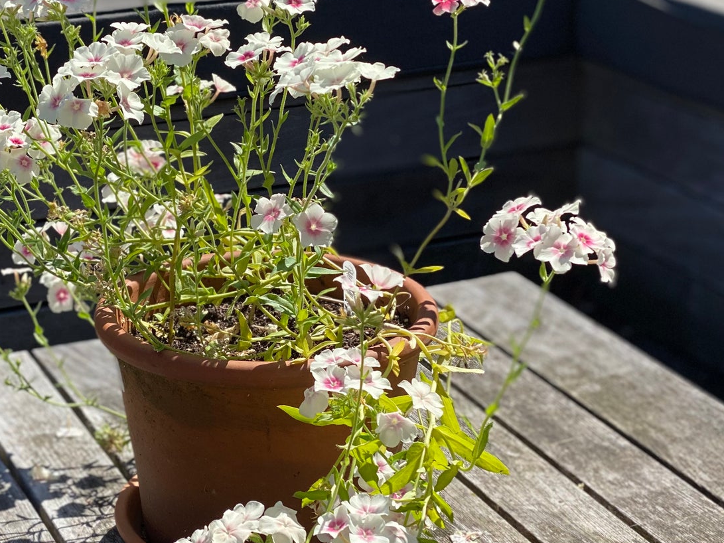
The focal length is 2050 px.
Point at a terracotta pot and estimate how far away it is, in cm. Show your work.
Pixel: (225, 425)
Endpoints: (135, 453), (434, 333)
Apparent size = sqrt((434 - 135)^2 + (453 - 333)^2) = 322 px
Actual size: about 18.5 cm
Distance from the camera = focal length * actual size / apparent size = 2050 * 18.5 / 322 = 117.8 cm
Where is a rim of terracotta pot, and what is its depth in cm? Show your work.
Pixel: (237, 369)
Endpoints: (112, 353), (436, 325)
Apparent size = sqrt((436 - 112)^2 + (353 - 325)^2) = 325 px
Actual size: about 18.4 cm
Distance from the camera = focal length * actual size / apparent size = 2050 * 18.4 / 325 = 116.1 cm
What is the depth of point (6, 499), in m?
1.310
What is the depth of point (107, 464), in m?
1.352
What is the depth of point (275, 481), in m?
1.174
